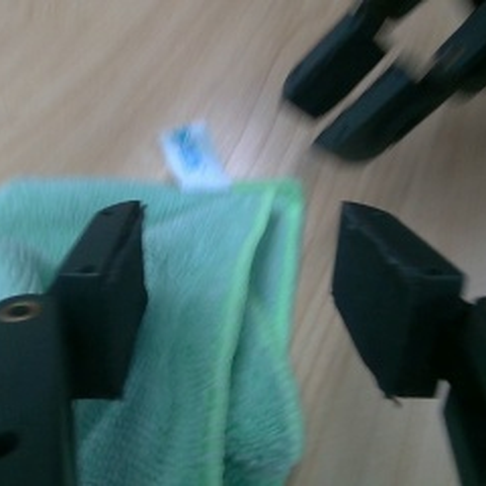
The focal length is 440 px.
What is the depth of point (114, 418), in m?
0.129
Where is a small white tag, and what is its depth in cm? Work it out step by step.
Pixel: (193, 160)
Edges: (170, 171), (213, 152)
Apparent size = √((213 - 170)² + (171 - 152)²) = 47 px
Actual size ≈ 2.2 cm
Distance from the camera = focal length · actual size / apparent size = 440 · 2.2 / 47 = 20.6 cm
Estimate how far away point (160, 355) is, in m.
0.145
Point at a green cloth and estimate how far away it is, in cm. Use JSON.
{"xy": [201, 428], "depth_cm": 12.8}
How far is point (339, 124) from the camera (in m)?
0.147
